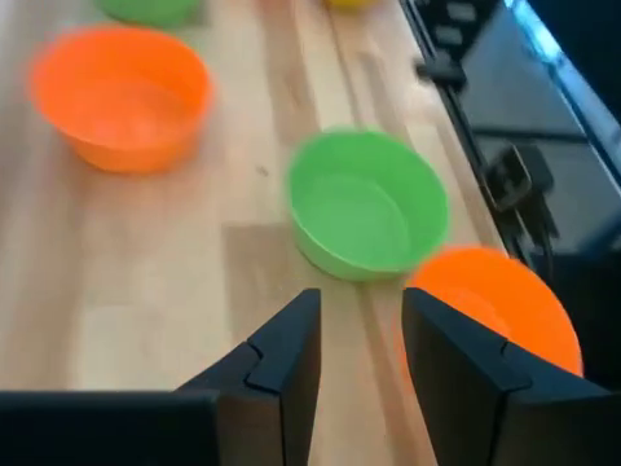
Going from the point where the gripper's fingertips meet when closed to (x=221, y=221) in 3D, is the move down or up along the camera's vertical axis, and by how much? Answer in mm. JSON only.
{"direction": "up", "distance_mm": 28}

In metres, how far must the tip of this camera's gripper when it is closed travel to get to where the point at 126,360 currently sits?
0.190

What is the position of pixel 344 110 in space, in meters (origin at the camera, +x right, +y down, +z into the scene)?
(0.033, -0.115, 0.395)

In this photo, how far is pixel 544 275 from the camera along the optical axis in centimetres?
33.8

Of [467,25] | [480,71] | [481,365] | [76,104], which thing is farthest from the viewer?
[480,71]

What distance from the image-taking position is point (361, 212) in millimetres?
336

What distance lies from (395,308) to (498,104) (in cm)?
189.4

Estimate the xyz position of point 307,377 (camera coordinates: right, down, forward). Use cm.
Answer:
(-0.1, 2.7, 7.9)

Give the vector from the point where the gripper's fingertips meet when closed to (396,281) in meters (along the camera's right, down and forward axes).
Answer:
(0.050, 0.016, 0.202)

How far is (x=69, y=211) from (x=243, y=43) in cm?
23.6

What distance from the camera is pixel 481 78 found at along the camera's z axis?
1964mm

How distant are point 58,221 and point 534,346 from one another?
323 mm

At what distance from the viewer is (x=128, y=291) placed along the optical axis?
0.874 ft

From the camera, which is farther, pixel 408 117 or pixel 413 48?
pixel 413 48

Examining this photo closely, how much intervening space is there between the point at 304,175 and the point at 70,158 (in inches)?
6.69

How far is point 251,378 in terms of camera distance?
0.061 metres

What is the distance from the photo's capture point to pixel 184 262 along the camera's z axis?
28.4 cm

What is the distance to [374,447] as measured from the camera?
0.813 feet

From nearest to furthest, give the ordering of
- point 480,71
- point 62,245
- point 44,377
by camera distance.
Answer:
point 44,377, point 62,245, point 480,71

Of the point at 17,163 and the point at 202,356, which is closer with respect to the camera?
the point at 202,356

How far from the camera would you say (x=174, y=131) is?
0.335m

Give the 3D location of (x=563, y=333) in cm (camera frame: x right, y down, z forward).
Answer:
(16.1, 6.4, 25.8)

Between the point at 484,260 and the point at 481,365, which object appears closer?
the point at 481,365

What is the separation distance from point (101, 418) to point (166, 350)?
0.768ft

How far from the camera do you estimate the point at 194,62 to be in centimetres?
32.2

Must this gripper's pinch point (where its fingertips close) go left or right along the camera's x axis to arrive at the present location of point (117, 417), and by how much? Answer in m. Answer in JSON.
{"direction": "left", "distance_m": 0.031}
